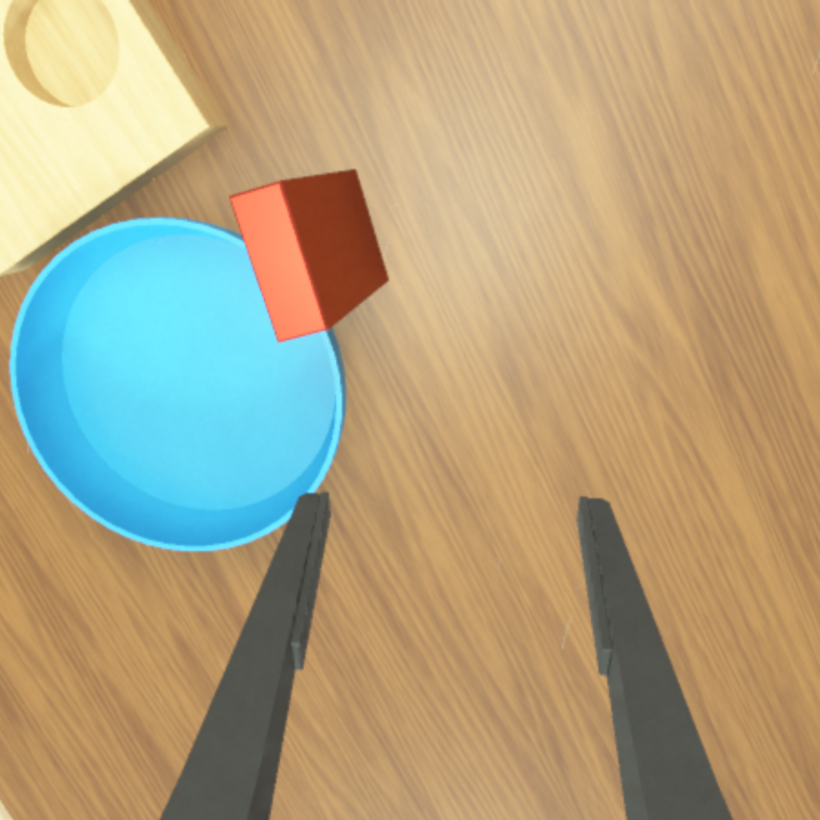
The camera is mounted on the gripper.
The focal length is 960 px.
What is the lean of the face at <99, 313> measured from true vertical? 90 deg.
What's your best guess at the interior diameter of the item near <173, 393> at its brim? 124 millimetres.
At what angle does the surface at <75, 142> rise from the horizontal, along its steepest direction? 0 deg.
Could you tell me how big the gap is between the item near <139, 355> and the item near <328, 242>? 8 millimetres.
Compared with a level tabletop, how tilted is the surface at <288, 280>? 0 deg.
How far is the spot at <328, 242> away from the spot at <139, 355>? 127 millimetres.
